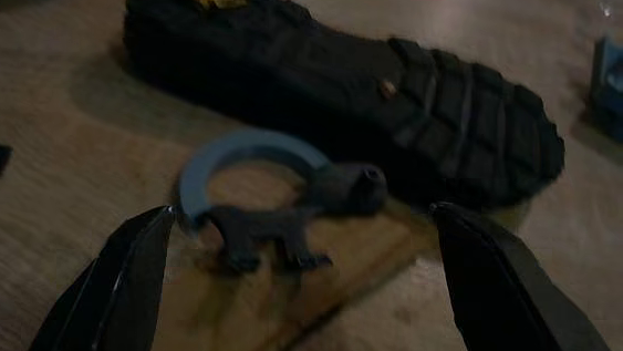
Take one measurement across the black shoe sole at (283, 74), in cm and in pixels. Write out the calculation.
Physical size ≈ 18.9 cm
Edges: (126, 16), (557, 175)
Size in the image = sqrt((557 - 126)^2 + (175 - 16)^2) = 459 px
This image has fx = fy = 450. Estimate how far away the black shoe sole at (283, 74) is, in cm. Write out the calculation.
Depth = focal length * physical size / size in the image = 450 * 18.9 / 459 = 18.5 cm
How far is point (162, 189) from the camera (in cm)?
16.5
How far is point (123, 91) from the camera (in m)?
0.204
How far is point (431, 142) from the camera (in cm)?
17.2
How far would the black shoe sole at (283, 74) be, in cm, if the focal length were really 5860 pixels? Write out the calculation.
Depth = focal length * physical size / size in the image = 5860 * 18.9 / 459 = 241.3 cm
